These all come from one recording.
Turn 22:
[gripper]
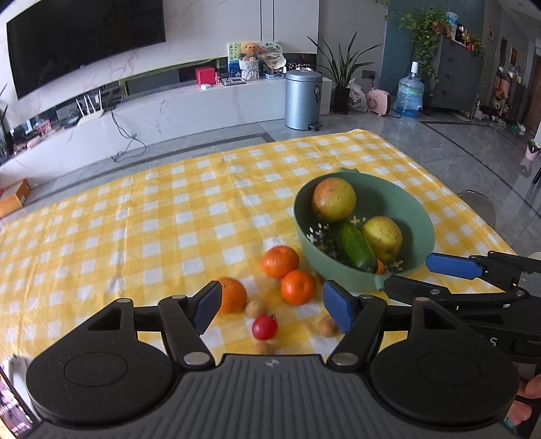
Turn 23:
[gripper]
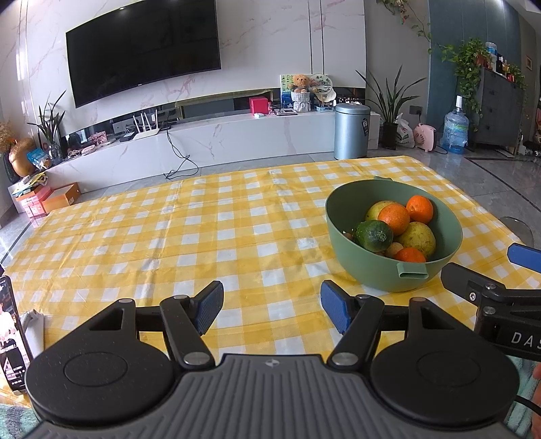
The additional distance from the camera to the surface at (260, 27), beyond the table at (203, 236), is 103.9 cm.
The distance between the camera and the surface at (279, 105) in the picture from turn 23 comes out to 186.9 cm.
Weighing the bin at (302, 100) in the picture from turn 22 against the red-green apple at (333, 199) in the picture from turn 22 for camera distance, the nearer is the red-green apple.
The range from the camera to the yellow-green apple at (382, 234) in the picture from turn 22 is 31.8 cm.
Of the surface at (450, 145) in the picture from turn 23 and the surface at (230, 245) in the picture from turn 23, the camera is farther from the surface at (450, 145) in the picture from turn 23.
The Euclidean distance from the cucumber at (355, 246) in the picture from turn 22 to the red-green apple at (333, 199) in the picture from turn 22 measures 7.7 cm.
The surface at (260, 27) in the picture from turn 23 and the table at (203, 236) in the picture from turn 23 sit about 183.7 cm from each other.
